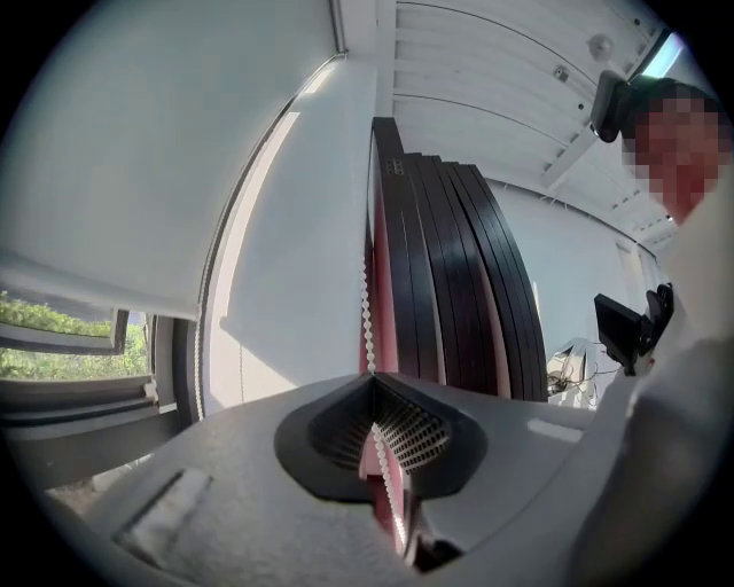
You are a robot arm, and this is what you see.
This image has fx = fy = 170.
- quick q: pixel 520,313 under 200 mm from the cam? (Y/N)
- N
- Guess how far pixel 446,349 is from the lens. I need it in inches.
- 12.7 in
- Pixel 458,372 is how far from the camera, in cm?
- 31.2 cm
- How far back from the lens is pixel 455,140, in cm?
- 115.2 cm
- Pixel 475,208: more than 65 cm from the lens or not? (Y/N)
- N
